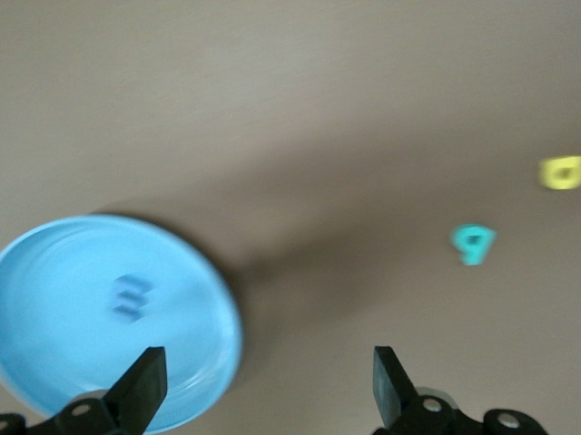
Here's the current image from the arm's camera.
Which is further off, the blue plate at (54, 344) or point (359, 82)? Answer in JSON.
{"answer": "blue plate at (54, 344)"}

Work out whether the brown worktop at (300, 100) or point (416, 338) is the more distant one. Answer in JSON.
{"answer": "point (416, 338)"}

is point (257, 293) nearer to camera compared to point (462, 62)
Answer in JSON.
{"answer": false}

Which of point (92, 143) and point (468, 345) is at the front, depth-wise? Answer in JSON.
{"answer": "point (92, 143)"}

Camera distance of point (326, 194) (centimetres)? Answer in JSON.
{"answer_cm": 27.3}

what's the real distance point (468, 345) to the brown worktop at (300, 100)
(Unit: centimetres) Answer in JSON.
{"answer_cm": 25.9}

